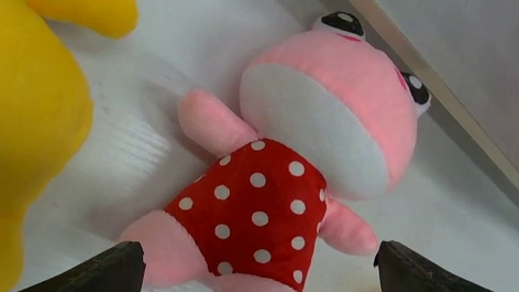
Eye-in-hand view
relative to the dotted pink toy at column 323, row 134, is the red dotted shirt at column 253, row 213 down or up in the photo
[a] down [b] up
Answer: [a] down
Is the red dotted shirt at column 253, row 213 narrower than a width of 4 cm?
[a] No [b] Yes
Answer: [a] No
